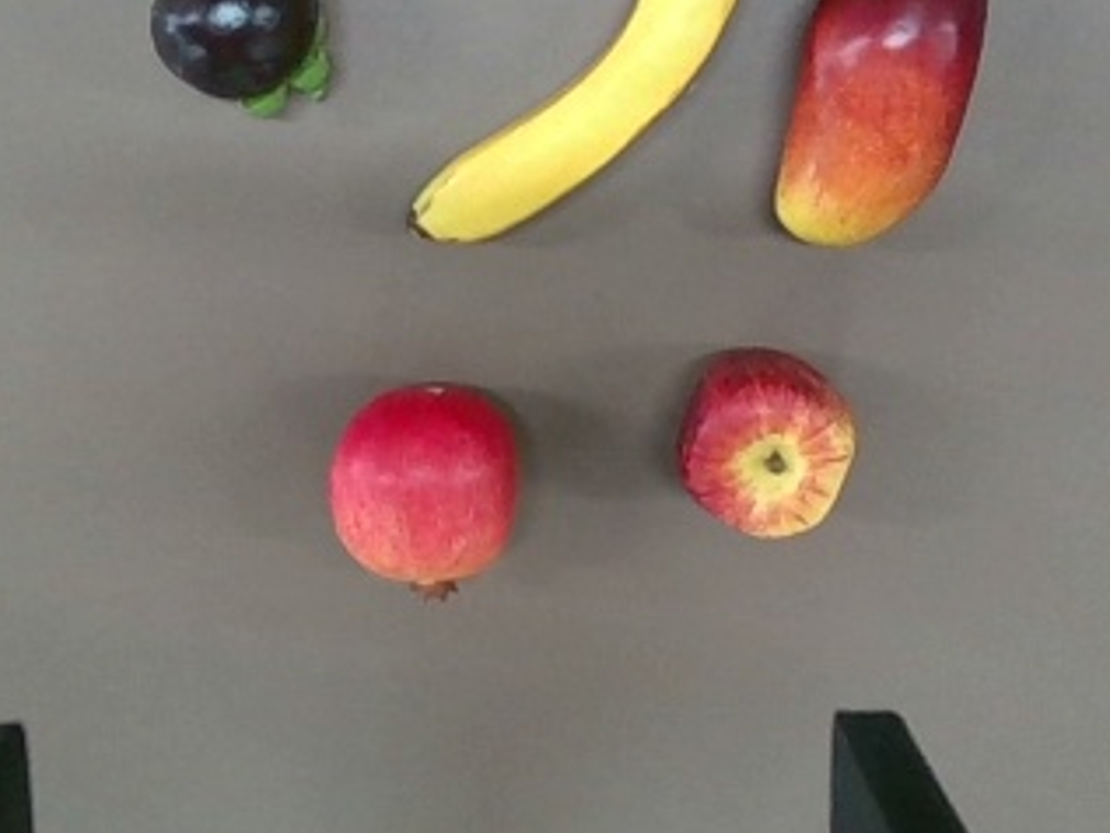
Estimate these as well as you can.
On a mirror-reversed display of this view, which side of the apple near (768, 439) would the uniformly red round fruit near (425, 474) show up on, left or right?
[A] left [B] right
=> B
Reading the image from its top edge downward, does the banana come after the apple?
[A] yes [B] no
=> B
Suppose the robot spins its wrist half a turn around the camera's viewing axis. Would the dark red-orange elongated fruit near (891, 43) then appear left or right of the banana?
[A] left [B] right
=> A
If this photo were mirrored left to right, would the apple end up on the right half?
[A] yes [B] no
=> B
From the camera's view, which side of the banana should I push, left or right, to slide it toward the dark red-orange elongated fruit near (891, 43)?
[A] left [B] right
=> A
